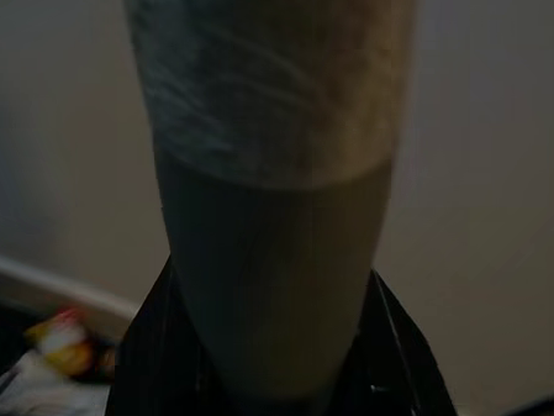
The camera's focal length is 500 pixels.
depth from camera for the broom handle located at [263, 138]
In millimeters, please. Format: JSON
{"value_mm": 53}
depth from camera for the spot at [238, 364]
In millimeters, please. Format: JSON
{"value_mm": 66}
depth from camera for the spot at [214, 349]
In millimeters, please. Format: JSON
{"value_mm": 67}
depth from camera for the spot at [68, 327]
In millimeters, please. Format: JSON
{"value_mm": 715}
